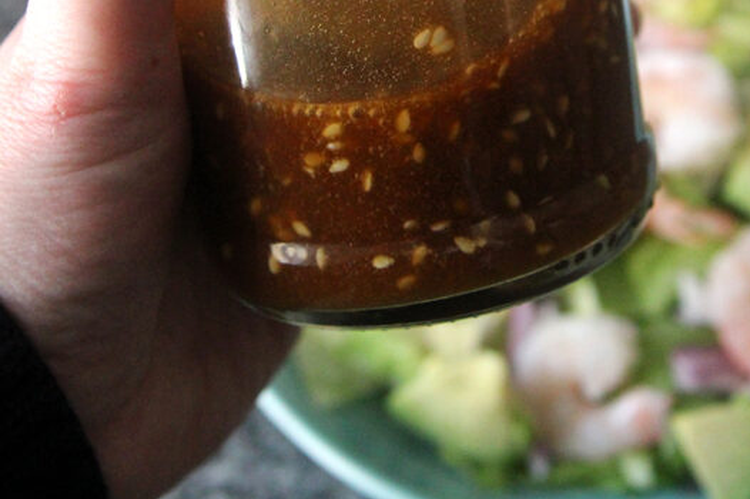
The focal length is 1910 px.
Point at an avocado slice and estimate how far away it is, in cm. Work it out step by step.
Pixel: (464, 408)
Edge pixels: (404, 381), (529, 442)
Span in pixels = √((529 − 404)² + (442 − 381)²) = 139 px
True span ≈ 3.3 cm
Depth = focal length × true span ÷ span in pixels = 1910 × 3.3 ÷ 139 = 45.3 cm
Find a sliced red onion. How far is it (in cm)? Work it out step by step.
Pixel: (705, 371)
Edge pixels: (670, 362), (747, 382)
Span in pixels = √((747 − 670)² + (382 − 362)²) = 80 px
True span ≈ 1.9 cm
Depth = focal length × true span ÷ span in pixels = 1910 × 1.9 ÷ 80 = 45.4 cm
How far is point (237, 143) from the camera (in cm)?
34.1
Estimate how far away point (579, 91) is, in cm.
34.5
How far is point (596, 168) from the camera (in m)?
0.348
